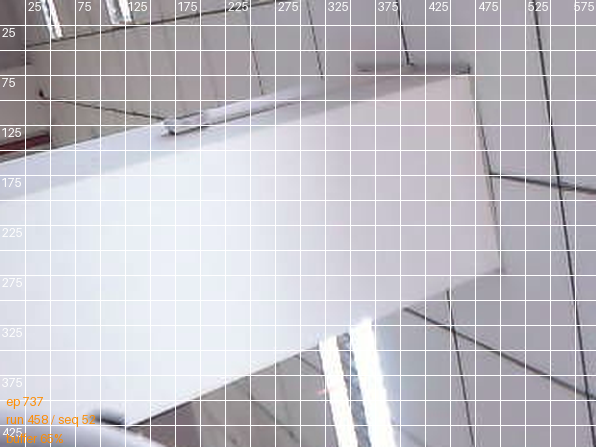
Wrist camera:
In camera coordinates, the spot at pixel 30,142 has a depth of 5.96 m.
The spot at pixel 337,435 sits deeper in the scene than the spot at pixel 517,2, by 1.66 m.
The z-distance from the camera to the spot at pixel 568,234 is 1.92 m.
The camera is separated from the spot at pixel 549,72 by 1.81 m.
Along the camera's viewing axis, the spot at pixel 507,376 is 2.32 m out.
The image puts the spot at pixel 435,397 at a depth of 2.71 m.
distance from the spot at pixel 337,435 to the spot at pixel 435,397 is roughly 0.89 m
